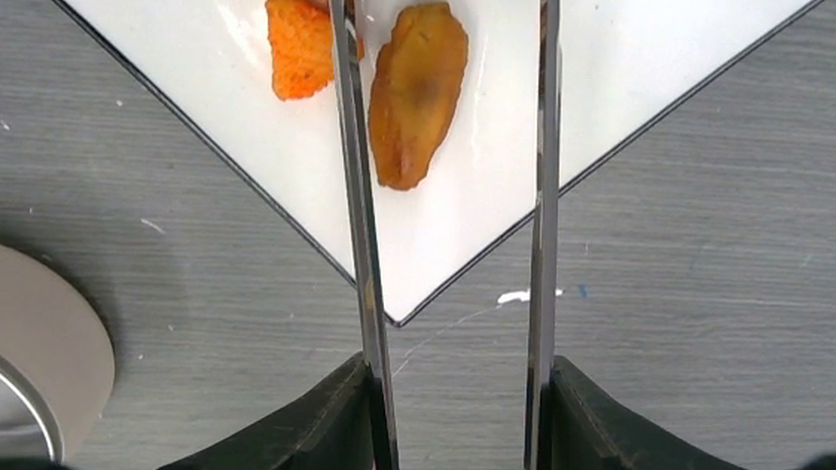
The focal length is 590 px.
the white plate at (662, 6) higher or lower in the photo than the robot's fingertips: higher
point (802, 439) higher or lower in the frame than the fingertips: lower
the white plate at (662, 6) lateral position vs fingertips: 2.9 in to the right
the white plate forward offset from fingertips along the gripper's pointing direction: 5.3 in
